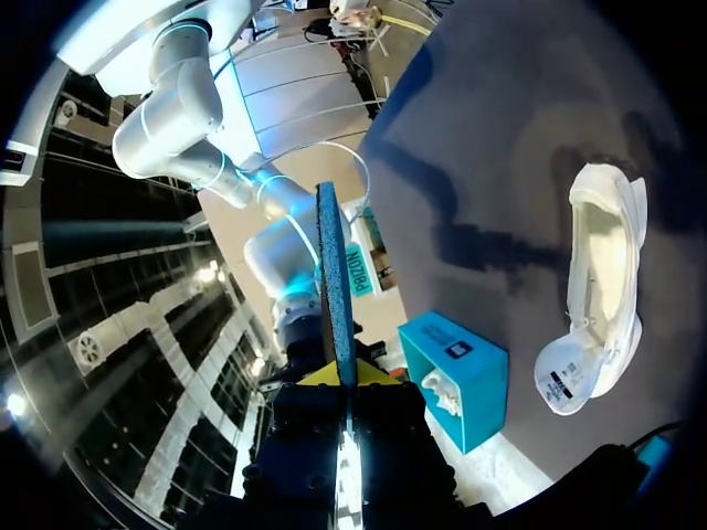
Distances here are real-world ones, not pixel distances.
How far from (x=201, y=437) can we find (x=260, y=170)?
6.226 metres

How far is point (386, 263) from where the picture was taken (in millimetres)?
1824

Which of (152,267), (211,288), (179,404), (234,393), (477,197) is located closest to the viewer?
(477,197)

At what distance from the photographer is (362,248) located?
176.6 centimetres

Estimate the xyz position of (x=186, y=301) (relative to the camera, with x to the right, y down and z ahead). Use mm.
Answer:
(-4564, 864, 5247)

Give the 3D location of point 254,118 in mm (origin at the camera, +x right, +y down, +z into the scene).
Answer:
(-912, -1433, 1724)

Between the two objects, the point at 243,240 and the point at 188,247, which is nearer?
the point at 243,240

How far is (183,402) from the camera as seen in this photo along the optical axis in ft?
12.216

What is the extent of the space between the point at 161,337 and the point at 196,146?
575.6 cm

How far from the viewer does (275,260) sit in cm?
32.9

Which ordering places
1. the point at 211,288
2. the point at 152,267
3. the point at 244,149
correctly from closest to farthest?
1. the point at 244,149
2. the point at 152,267
3. the point at 211,288

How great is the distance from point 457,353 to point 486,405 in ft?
0.506

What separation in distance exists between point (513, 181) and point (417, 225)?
1.254 ft

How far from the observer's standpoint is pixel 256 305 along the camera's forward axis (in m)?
2.226

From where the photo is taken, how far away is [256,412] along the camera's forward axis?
634.8 centimetres

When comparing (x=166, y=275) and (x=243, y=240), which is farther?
(x=166, y=275)

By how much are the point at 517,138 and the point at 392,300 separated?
2441 mm

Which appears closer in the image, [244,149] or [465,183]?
[465,183]

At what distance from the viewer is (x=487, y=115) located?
249mm

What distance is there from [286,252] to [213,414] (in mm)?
6608

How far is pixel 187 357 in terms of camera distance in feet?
14.837

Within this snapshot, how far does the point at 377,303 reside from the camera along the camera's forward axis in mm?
2553

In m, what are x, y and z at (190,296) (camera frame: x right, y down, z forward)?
(-4.603, 0.737, 5.519)
